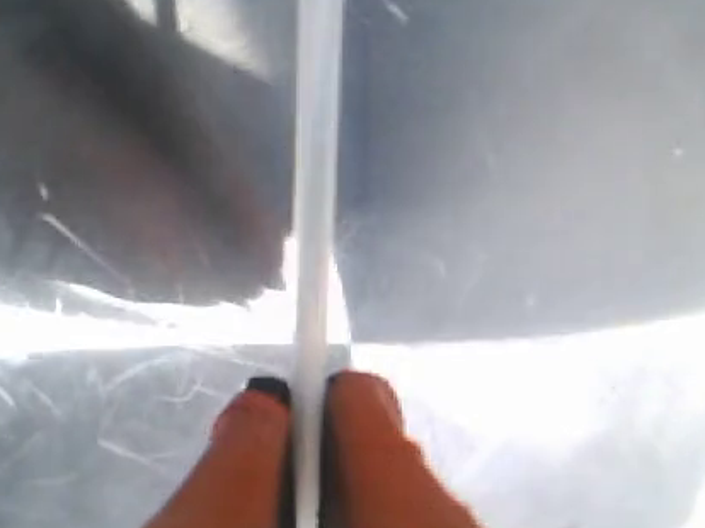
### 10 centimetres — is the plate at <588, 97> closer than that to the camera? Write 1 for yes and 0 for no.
0

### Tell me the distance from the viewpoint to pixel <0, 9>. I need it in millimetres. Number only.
149

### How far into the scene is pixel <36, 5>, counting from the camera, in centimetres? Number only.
15.0

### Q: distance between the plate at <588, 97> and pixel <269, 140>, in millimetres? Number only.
70

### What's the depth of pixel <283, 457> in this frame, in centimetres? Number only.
9.3

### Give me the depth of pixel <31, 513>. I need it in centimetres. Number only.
18.3

